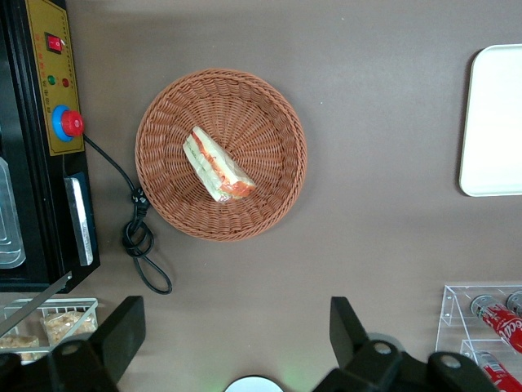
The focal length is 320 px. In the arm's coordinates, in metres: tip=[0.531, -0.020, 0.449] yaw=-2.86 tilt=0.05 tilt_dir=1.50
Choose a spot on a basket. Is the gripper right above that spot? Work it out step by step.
Basket: pixel (269, 105)
Going straight down, the gripper lands at: (259, 179)
Gap right in the image ≈ 0.020 m
Gap up in the image ≈ 0.131 m
Image right, in the arm's axes = (cos(yaw), sin(yaw)) = (cos(-2.86), sin(-2.86)) = (-0.961, -0.278)
Image up, in the arm's axes = (-sin(yaw), cos(yaw)) = (0.278, -0.961)
Move = gap right × image right + gap up × image up = 0.020 × (-0.961, -0.278) + 0.131 × (0.278, -0.961) = (0.017, -0.131) m
Target = tip + move = (0.531, -0.020) + (0.017, -0.131) = (0.548, -0.151) m
Length of the move = √(0.017² + (-0.131)²) = 0.132 m
Lined up (within 0.02 m)? 0.132 ≥ 0.02, so no
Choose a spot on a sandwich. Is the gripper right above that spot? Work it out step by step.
Sandwich: pixel (215, 166)
Going straight down, the gripper lands at: (259, 179)
Gap right in the image ≈ -0.065 m
Gap up in the image ≈ 0.035 m
Image right, in the arm's axes = (cos(yaw), sin(yaw)) = (cos(-2.86), sin(-2.86)) = (-0.961, -0.278)
Image up, in the arm's axes = (-sin(yaw), cos(yaw)) = (0.278, -0.961)
Move = gap right × image right + gap up × image up = -0.065 × (-0.961, -0.278) + 0.035 × (0.278, -0.961) = (0.072, -0.016) m
Target = tip + move = (0.531, -0.020) + (0.072, -0.016) = (0.603, -0.036) m
Length of the move = √(0.072² + (-0.016)²) = 0.074 m
Lined up (within 0.02 m)? 0.074 ≥ 0.02, so no
